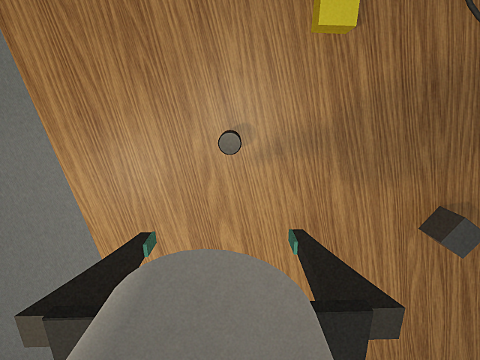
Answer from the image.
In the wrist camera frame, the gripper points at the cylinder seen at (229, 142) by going up.
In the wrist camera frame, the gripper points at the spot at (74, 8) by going up.
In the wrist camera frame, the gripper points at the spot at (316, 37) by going up.
